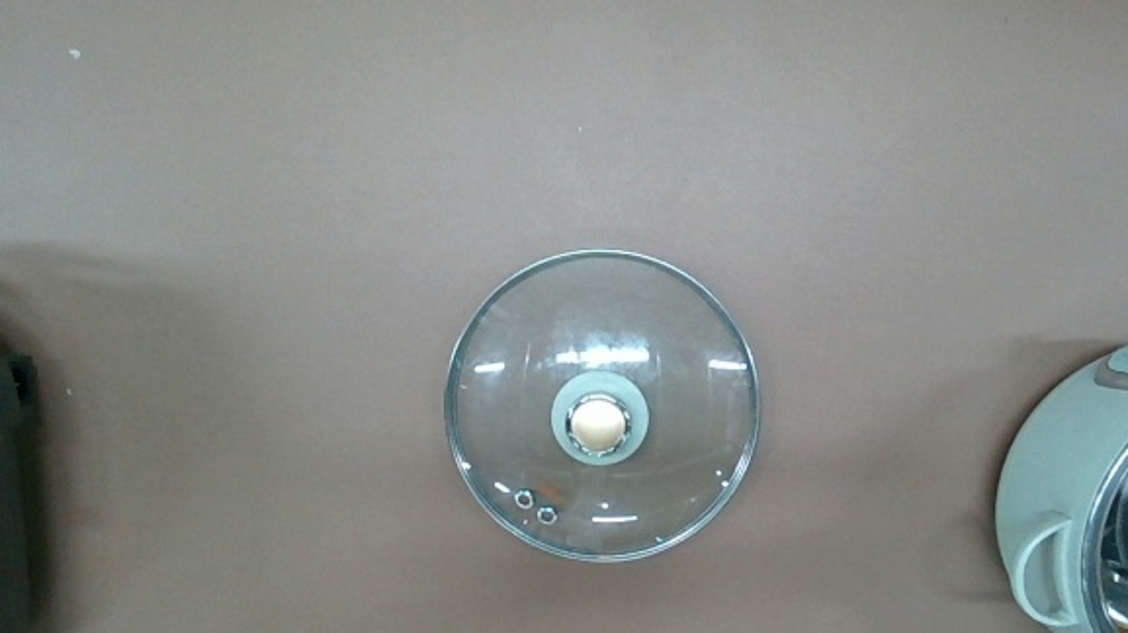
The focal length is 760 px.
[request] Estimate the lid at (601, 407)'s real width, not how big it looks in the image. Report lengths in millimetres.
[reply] 235mm
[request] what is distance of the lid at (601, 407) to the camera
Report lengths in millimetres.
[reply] 525mm
